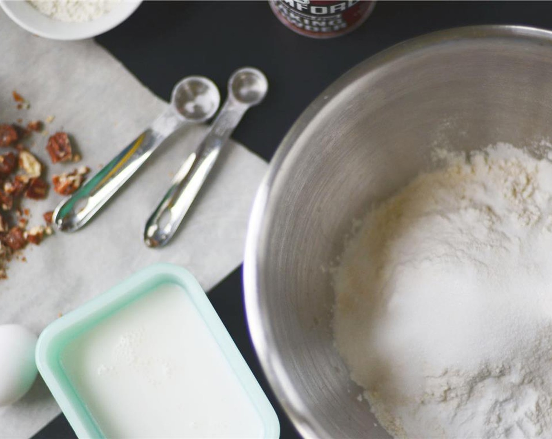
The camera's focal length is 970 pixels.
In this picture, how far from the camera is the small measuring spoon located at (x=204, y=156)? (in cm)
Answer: 55.4 cm
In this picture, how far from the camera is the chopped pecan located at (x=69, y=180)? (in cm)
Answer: 55.6 cm
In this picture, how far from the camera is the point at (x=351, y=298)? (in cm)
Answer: 51.2 cm
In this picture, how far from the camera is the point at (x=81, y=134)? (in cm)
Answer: 56.4 cm
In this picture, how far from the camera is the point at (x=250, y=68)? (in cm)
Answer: 55.9 cm
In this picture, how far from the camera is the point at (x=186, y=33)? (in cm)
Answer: 56.8 cm
